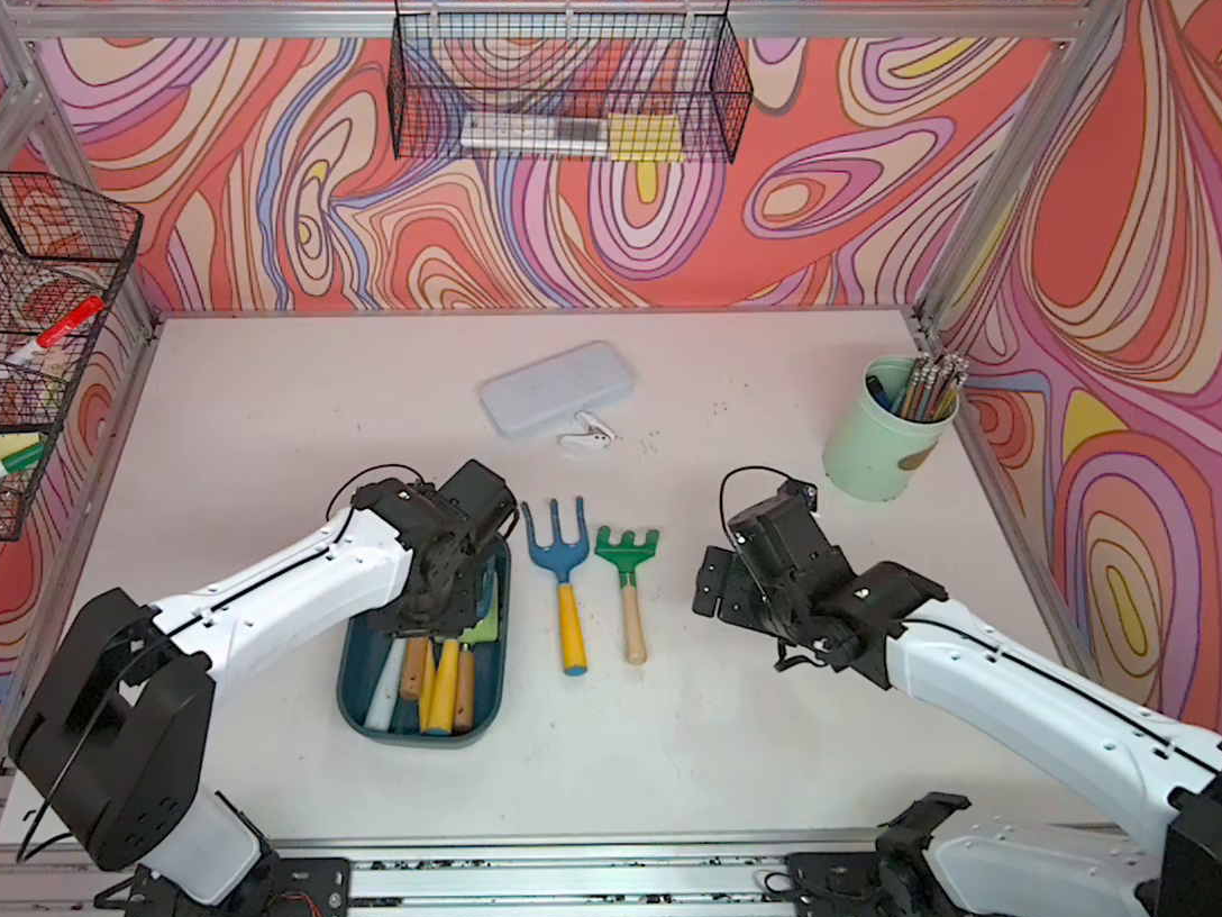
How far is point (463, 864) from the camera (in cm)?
78.4
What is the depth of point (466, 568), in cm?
78.5
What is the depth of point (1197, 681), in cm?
79.4
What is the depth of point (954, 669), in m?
0.54
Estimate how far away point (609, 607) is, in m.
0.94
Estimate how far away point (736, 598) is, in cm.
77.3
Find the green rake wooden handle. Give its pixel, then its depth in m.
(628, 555), 0.974 m
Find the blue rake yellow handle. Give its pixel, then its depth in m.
(566, 559), 0.972 m
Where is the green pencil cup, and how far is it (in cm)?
(886, 429), 92.7 cm
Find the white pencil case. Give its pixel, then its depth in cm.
(546, 391), 112.1 cm
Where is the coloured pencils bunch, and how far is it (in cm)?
(937, 379), 91.4 cm
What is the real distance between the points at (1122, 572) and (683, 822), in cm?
54.9
